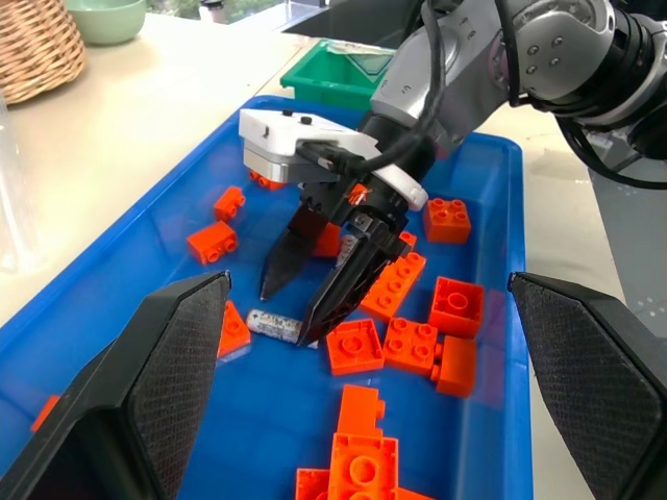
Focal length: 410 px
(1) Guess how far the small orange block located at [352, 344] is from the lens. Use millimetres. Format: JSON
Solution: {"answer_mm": 238}
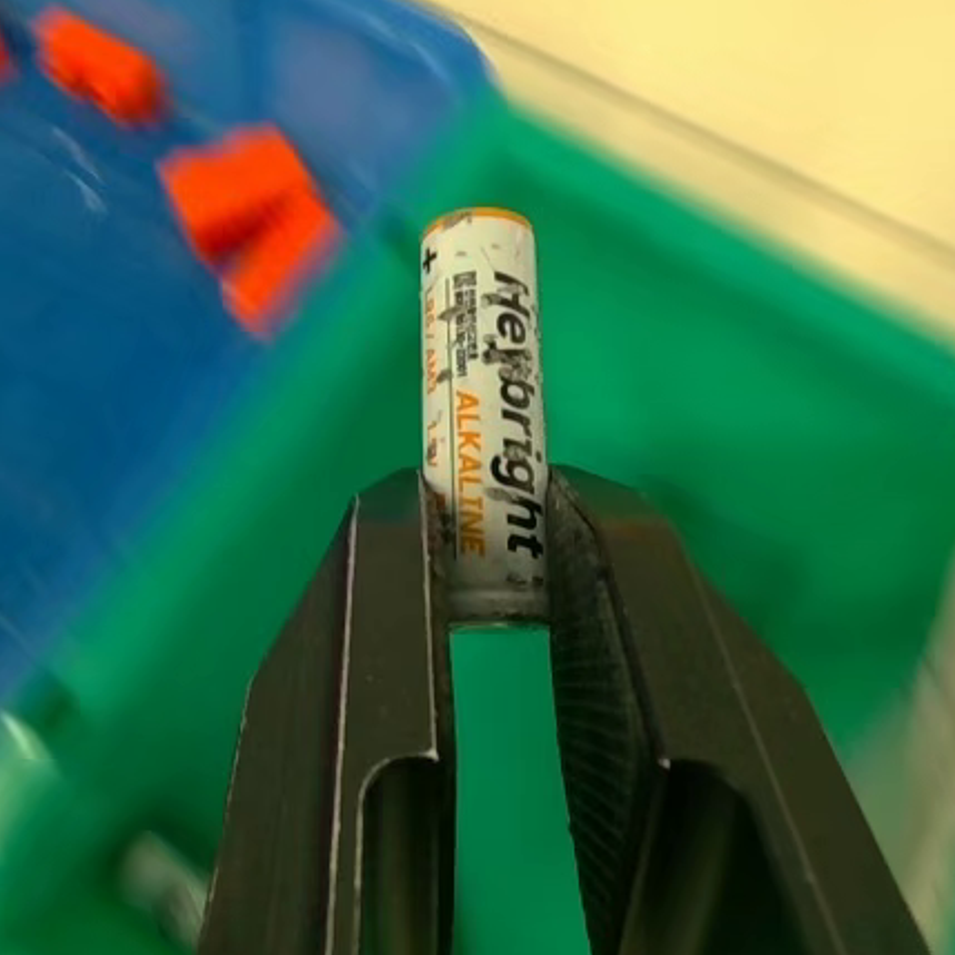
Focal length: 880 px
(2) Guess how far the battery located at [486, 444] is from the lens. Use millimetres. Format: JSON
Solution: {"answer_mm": 96}
